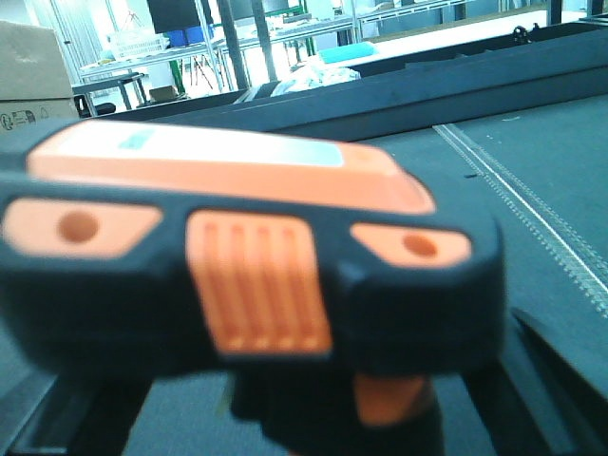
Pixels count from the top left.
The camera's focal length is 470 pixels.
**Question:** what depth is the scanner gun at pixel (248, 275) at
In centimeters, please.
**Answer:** About 6.5 cm from the camera.

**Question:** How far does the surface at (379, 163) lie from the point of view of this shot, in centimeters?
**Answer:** Close to 9.0 cm.

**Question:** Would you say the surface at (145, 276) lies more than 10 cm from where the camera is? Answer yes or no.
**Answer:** no

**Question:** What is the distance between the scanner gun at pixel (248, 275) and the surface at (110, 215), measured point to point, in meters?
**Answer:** It's about 0.022 m.

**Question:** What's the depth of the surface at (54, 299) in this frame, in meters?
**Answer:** Close to 0.062 m.

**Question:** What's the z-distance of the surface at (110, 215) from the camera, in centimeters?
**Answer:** 6.7 cm.

